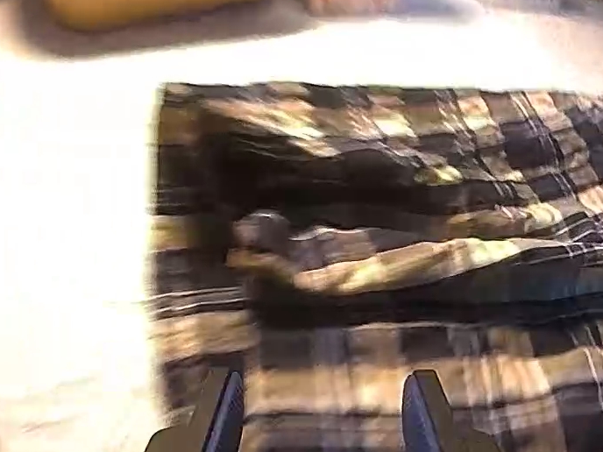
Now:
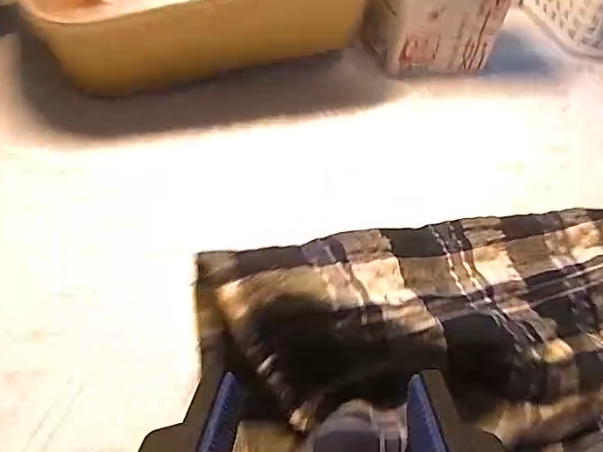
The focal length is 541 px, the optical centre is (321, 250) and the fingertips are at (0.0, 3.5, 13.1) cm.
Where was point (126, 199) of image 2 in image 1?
[102, 94]
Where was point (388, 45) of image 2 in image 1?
out of view
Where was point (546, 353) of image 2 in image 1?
[435, 177]
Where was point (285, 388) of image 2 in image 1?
[219, 187]
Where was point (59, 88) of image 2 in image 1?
[51, 26]
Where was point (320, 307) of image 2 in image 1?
[238, 134]
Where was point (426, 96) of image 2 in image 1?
[342, 26]
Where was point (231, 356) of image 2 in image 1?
[179, 158]
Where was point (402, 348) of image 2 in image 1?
[309, 168]
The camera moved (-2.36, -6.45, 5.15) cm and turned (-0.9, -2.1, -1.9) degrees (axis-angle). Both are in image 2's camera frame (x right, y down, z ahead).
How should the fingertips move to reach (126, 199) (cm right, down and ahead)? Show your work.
In image 1: (102, 94)
Lens distortion: too large to triangulate
Depth ≈ 19.1 cm
Right of the camera ≈ -7.2 cm
Down from the camera ≈ -1.9 cm
Offset = (right, down, depth) - fingertips = (-7.2, -1.9, 19.1) - (0.0, 3.5, 13.1) = (-7.2, -5.4, 6.0) cm
Between the fingers? no
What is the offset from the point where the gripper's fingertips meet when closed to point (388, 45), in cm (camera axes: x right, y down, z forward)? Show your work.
In image 1: out of view, so can't triangulate
Depth ≈ 25.8 cm
Right of the camera ≈ 3.4 cm
Down from the camera ≈ -10.3 cm
Offset = (right, down, depth) - fingertips = (3.4, -10.3, 25.8) - (0.0, 3.5, 13.1) = (3.4, -13.8, 12.7) cm
Between the fingers? no
